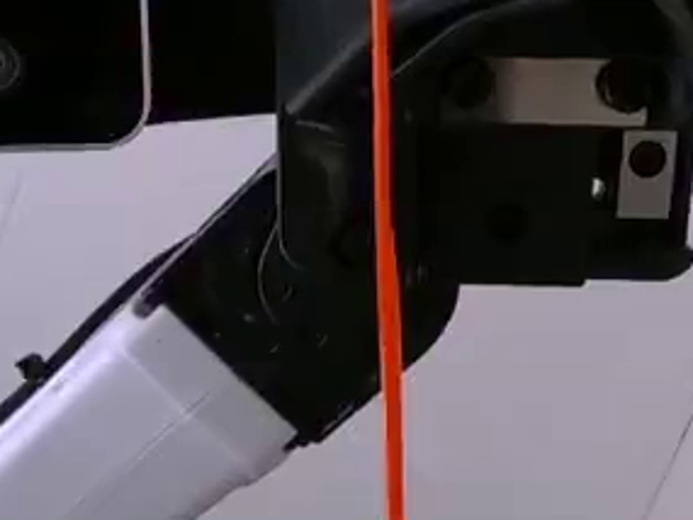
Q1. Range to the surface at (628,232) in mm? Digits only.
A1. 153

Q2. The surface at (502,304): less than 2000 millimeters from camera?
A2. yep

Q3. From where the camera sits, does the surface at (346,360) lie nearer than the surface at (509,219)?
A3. nope

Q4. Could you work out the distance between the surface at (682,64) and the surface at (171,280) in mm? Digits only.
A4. 147

